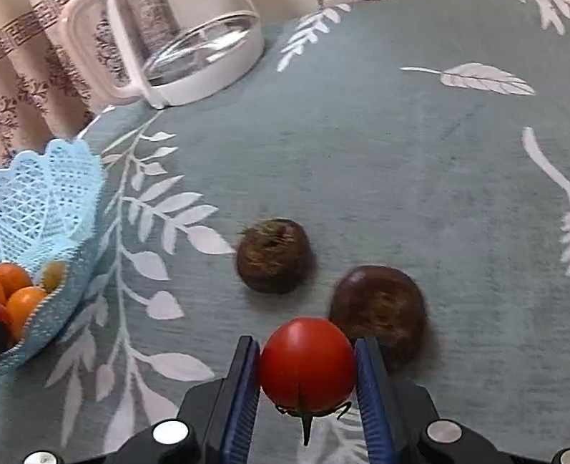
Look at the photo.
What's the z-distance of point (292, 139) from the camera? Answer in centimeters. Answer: 31.4
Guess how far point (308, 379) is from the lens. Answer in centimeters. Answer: 11.0
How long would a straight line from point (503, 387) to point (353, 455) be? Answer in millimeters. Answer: 64
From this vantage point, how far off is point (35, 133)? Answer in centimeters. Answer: 80.6
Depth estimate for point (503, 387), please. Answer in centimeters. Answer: 14.8
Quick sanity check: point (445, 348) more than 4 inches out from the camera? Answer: yes
